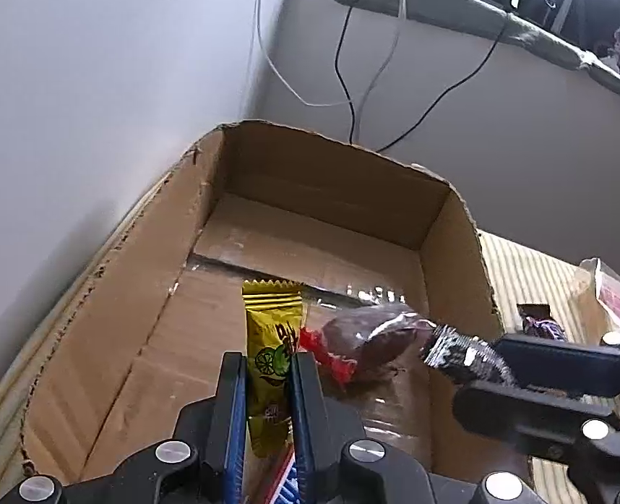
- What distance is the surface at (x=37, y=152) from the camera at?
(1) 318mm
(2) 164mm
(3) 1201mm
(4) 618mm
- (2)
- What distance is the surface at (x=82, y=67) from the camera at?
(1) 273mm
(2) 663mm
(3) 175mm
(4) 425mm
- (3)
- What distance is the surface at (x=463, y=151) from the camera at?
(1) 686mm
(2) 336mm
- (1)
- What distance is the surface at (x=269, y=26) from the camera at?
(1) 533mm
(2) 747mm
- (1)
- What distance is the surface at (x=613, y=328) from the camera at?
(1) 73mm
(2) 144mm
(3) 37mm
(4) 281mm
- (4)
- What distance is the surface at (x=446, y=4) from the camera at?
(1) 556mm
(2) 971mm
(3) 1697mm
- (1)
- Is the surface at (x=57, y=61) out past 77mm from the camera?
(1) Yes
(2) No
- (1)
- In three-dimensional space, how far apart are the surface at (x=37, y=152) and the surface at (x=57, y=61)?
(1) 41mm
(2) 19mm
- (1)
